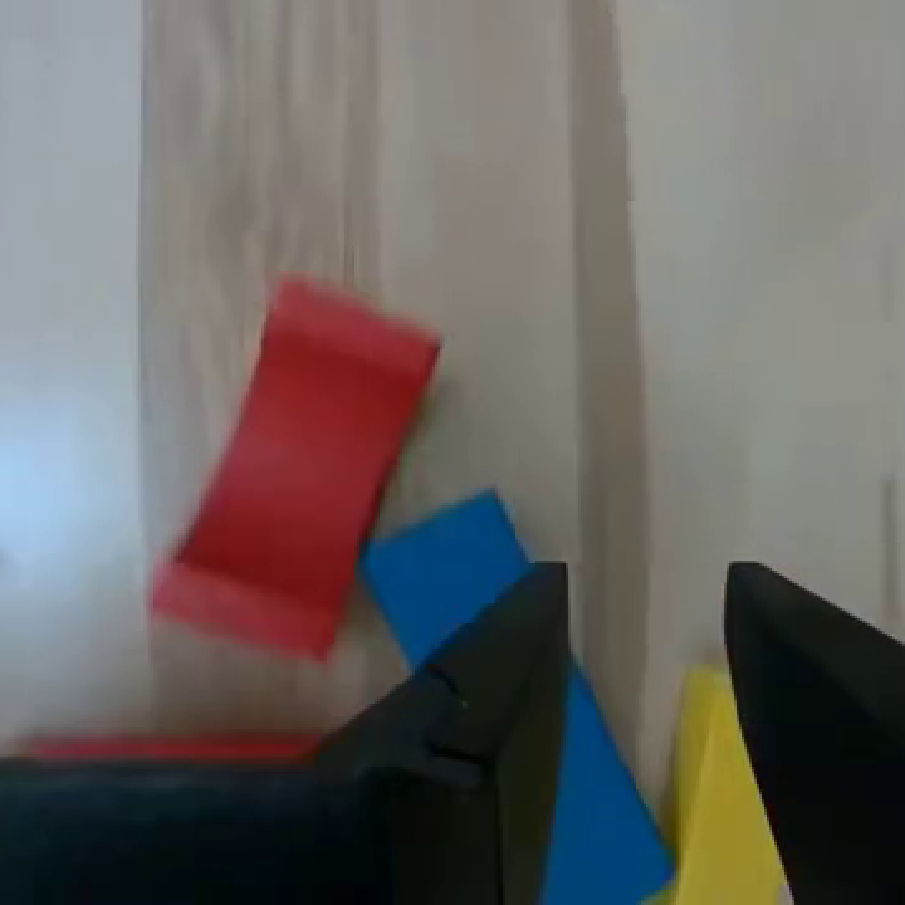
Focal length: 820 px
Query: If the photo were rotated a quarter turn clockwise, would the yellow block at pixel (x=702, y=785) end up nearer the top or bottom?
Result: Bottom.
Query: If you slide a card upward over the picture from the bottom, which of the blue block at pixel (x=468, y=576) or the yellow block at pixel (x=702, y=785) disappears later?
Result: The blue block.
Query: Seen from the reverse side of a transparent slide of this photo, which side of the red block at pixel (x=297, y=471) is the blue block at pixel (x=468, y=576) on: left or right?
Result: Left.
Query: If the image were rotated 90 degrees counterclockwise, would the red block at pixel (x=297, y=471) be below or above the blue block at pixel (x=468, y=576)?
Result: Below.
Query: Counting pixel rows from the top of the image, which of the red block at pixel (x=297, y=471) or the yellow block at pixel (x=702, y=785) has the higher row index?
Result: The yellow block.
